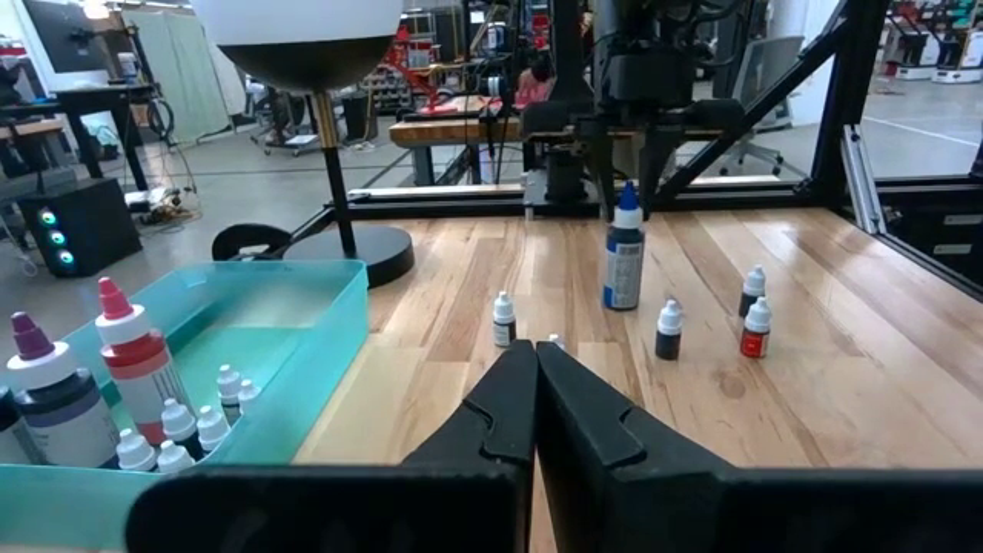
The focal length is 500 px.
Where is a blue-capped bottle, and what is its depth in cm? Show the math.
Pixel: (625, 237)
Edge pixels: (620, 310), (630, 181)
Size in pixels = √((630 − 620)² + (310 − 181)²) = 129 px
Physical size ≈ 12.0 cm
Depth = focal length × physical size ÷ size in pixels = 500 × 12.0 ÷ 129 = 46.5 cm
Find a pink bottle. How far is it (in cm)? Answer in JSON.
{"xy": [134, 352], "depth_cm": 31.2}
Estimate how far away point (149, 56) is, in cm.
415.3
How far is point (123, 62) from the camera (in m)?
3.395
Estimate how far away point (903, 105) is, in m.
4.426
